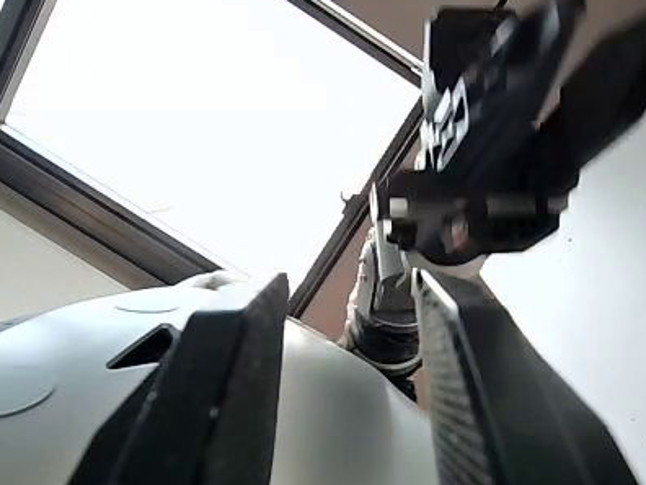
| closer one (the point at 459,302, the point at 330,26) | The point at 459,302. |
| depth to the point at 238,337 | 75 mm. |
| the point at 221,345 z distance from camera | 74 mm. |
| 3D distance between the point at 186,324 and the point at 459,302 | 43 mm. |
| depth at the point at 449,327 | 75 mm. |
